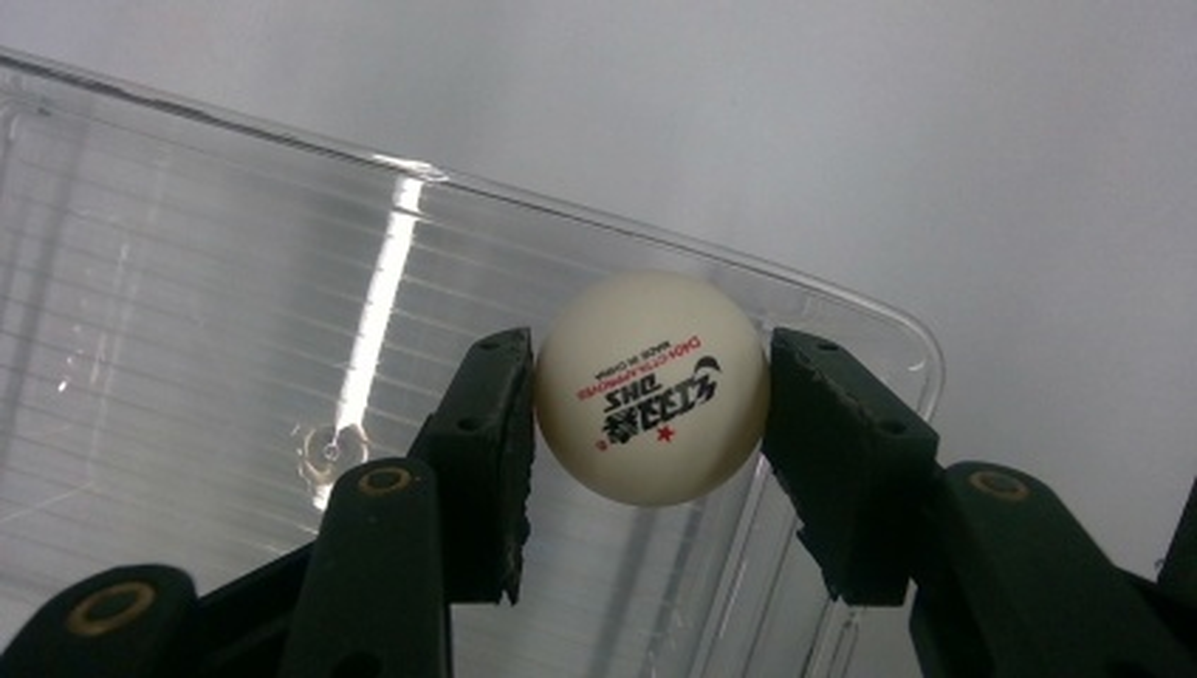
the white ping-pong ball grip opening ... 33 millimeters
the white ping-pong ball camera distance ... 79 millimeters
